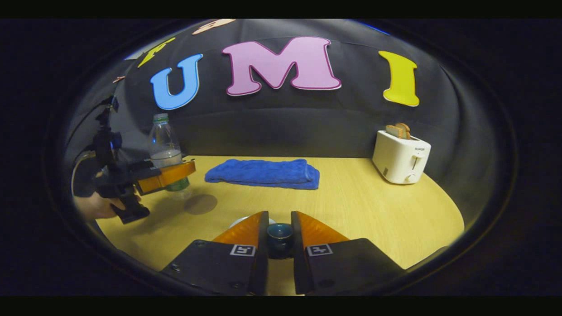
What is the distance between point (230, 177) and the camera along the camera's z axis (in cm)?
40.0

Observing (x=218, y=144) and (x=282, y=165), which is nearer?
(x=282, y=165)

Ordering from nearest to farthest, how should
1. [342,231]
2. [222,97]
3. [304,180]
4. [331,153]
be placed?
1. [342,231]
2. [304,180]
3. [222,97]
4. [331,153]

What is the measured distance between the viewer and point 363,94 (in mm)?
335

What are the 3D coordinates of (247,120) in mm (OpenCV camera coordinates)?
(-120, -160, 478)

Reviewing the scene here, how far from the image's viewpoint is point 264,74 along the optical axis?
1.134 ft

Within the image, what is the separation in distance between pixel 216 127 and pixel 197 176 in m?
0.242

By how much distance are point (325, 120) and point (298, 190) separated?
27.3 cm

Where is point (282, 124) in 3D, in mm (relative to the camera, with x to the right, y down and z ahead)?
(7, -133, 469)

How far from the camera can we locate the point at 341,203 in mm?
281

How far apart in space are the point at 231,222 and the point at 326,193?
242mm

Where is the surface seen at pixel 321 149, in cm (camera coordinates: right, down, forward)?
(15.4, -4.0, 50.4)

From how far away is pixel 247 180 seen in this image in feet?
1.268

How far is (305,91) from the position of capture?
376mm

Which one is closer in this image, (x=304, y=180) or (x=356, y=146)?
(x=304, y=180)

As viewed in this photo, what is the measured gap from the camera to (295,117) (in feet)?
1.446

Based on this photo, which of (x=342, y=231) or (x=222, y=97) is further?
(x=222, y=97)

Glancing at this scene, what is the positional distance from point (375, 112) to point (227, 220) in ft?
1.883

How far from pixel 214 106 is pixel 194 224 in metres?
0.469

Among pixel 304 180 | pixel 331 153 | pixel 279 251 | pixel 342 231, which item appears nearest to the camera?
pixel 279 251

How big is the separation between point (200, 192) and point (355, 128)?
1.855ft

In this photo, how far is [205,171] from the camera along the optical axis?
483mm

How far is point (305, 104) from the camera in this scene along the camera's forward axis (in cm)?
40.6
